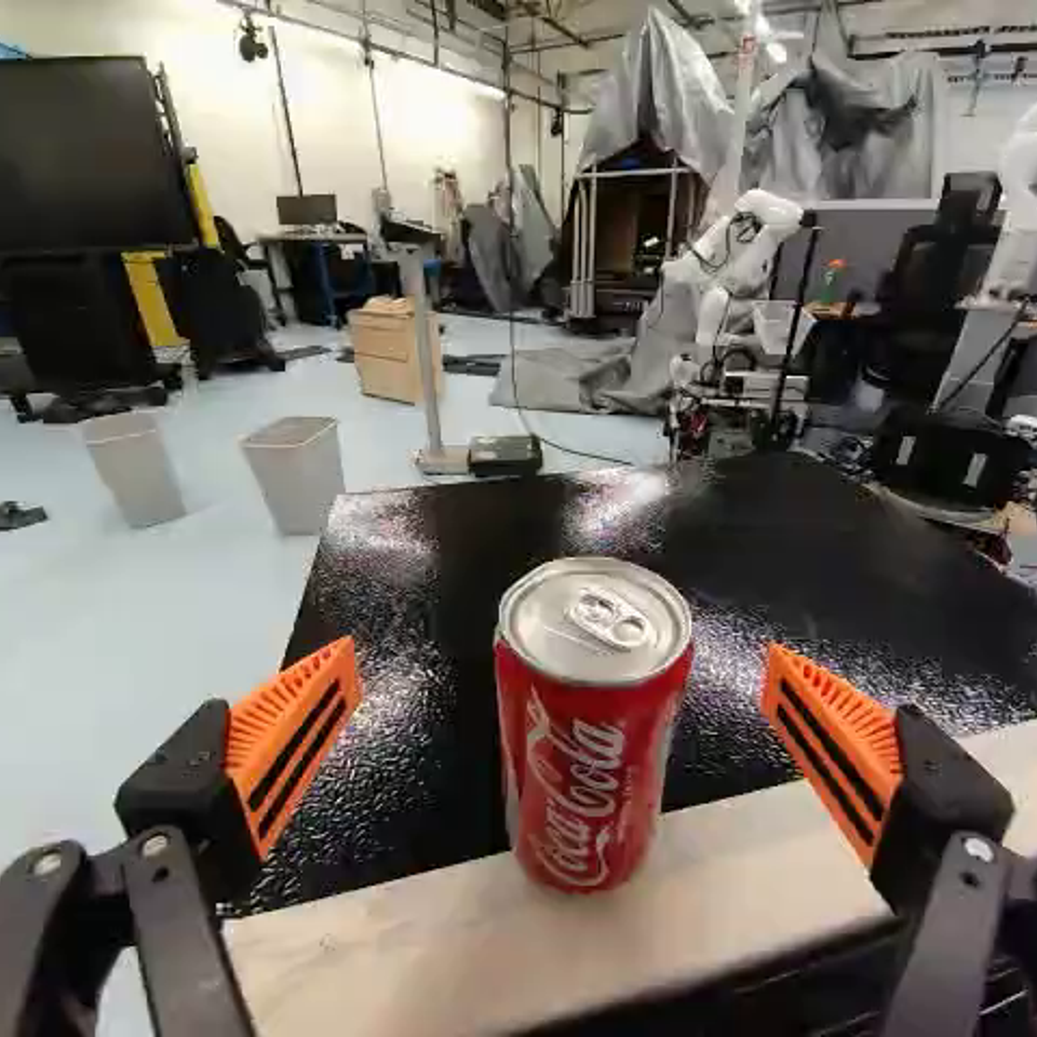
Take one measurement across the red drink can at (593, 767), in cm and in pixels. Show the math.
True span ≈ 11.2 cm
Edges: (593, 558), (593, 891)
Span in pixels = 891 - 558 = 333 px
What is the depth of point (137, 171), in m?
2.544
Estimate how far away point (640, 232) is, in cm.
470.1
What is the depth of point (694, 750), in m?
0.230
